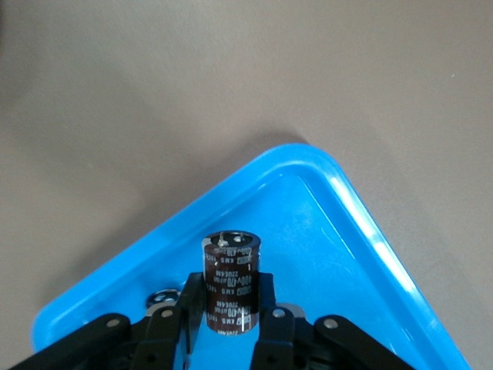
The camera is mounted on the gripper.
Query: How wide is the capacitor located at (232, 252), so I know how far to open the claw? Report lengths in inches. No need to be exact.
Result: Probably around 1 in.
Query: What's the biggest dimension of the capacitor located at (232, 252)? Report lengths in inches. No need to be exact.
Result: close to 2 in
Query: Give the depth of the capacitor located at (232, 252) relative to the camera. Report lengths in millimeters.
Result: The capacitor located at (232, 252) sits about 142 mm away.
